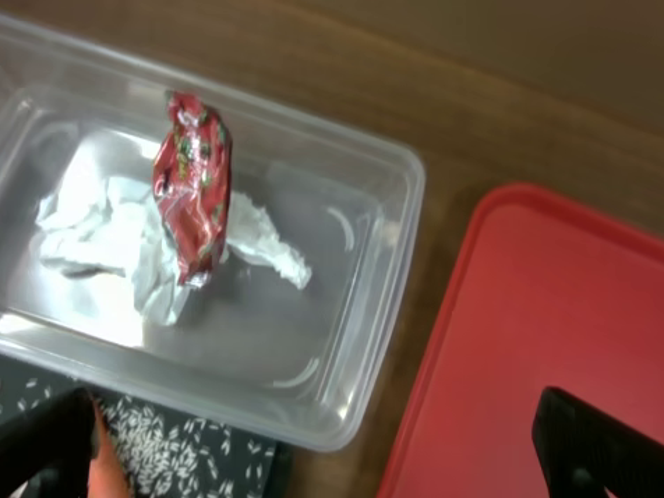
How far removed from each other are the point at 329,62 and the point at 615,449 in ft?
1.292

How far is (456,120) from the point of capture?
411 mm

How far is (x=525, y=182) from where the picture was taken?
1.331 feet

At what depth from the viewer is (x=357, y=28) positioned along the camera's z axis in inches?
16.47

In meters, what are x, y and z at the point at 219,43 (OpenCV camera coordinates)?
(-0.100, -0.182, 0.398)

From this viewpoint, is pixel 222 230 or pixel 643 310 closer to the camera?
pixel 222 230

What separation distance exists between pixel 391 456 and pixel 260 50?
0.354 m

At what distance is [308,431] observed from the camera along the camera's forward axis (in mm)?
241

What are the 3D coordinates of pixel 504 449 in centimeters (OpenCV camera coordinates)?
(13.2, 15.5, 35.0)

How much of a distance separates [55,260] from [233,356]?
14.4cm

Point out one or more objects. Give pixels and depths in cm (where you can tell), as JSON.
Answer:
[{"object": "crumpled white tissue", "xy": [101, 237], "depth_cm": 32.2}, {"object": "clear bin", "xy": [346, 353]}, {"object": "shiny red candy wrapper", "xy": [193, 180], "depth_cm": 30.4}]

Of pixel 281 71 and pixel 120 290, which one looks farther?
pixel 281 71

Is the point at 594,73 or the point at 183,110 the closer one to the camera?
the point at 183,110

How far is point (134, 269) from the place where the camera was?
314mm

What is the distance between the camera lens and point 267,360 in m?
0.338

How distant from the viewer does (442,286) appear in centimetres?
37.5

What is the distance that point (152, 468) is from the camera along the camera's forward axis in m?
0.314

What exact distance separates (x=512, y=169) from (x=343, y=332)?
0.692ft
